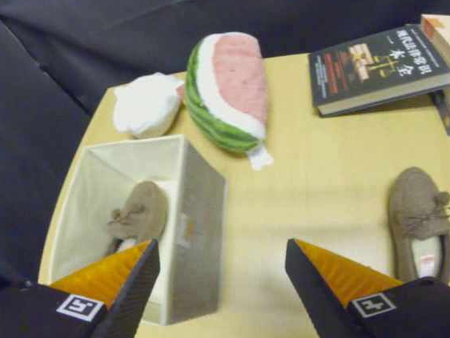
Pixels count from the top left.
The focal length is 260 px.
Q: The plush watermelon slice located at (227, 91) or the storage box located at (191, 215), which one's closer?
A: the storage box
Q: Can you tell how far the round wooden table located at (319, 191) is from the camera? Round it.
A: 39 cm
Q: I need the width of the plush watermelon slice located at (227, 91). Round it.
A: 15 cm
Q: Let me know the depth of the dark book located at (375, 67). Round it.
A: 41 cm
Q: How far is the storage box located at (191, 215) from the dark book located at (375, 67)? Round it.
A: 42 cm
